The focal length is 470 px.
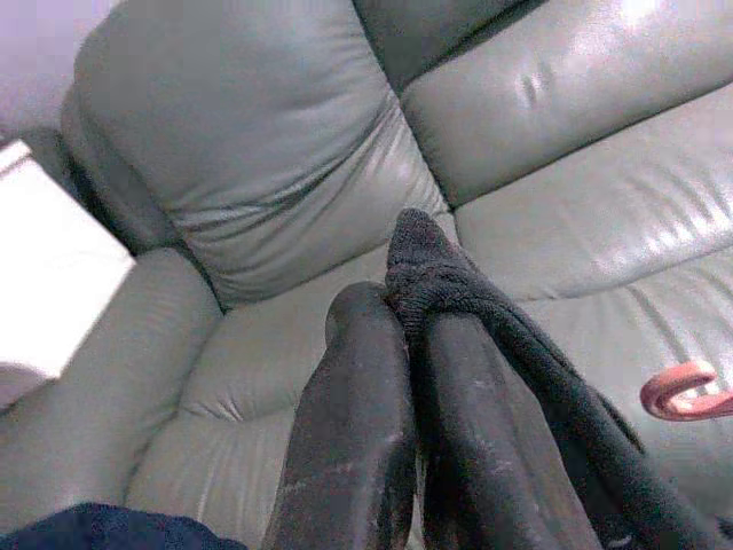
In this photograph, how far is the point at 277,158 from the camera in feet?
2.704

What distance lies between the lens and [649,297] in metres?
0.486

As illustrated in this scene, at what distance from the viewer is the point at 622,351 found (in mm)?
453

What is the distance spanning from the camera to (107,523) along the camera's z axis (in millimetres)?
385

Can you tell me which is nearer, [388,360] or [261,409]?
[388,360]

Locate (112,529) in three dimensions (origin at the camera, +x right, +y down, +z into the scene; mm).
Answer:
(-213, 214, 383)

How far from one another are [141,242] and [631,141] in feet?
3.128

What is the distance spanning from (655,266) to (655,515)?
54.1cm

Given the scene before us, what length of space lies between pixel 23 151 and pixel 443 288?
1.035 m

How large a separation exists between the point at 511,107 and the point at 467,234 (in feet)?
0.719

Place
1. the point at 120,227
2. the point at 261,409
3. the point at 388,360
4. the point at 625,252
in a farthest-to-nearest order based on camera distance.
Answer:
the point at 120,227, the point at 261,409, the point at 625,252, the point at 388,360

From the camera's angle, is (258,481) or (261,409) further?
(261,409)

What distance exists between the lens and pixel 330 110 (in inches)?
31.79

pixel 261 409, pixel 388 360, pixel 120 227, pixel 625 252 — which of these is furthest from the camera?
pixel 120 227

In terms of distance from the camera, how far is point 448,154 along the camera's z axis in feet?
2.684

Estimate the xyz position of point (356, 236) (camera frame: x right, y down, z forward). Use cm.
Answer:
(-2.3, -6.7, 85.1)

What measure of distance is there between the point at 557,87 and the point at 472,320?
765 mm

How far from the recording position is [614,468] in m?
0.080

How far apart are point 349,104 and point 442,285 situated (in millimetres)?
795

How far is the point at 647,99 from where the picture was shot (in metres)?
0.703

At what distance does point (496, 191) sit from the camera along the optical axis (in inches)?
31.24

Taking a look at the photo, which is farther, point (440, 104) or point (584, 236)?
point (440, 104)

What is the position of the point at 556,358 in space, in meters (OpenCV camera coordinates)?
(0.035, 0.016, 0.087)
